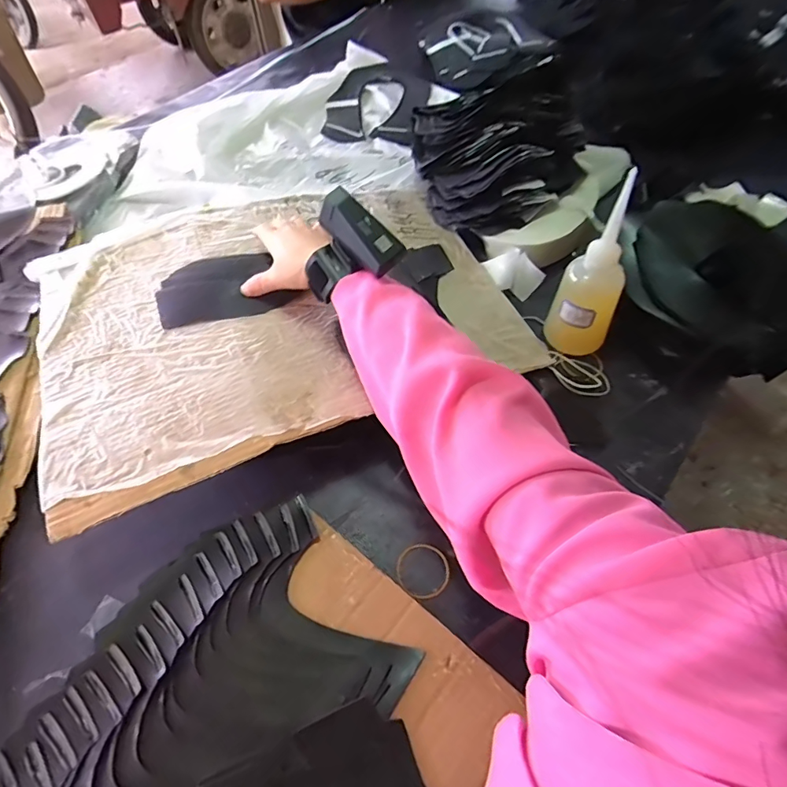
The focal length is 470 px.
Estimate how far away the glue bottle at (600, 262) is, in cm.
45.5
